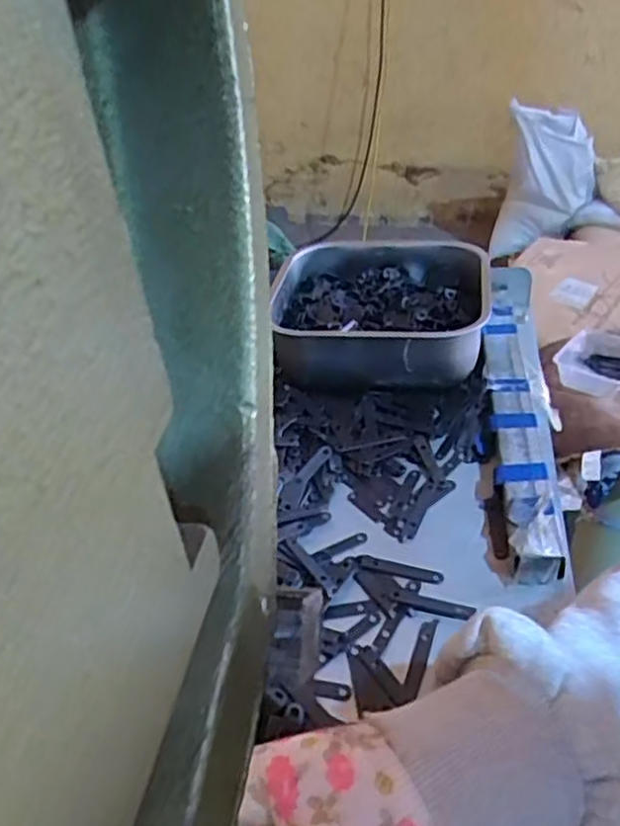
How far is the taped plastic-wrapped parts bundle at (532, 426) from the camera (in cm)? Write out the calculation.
Endpoints: (500, 267), (540, 584)
Real size ~ 24.3 cm
Size in the image = sqrt((540 - 500)**2 + (584 - 267)**2) = 320 px
Focal length ~ 750 px
Depth = focal length * real size / size in the image = 750 * 24.3 / 320 = 57.0 cm
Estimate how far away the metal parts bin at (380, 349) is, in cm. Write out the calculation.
Endpoints: (270, 315), (489, 315)
Real size ~ 18.9 cm
Size in the image = 489 - 270 = 219 px
Depth = focal length * real size / size in the image = 750 * 18.9 / 219 = 64.7 cm
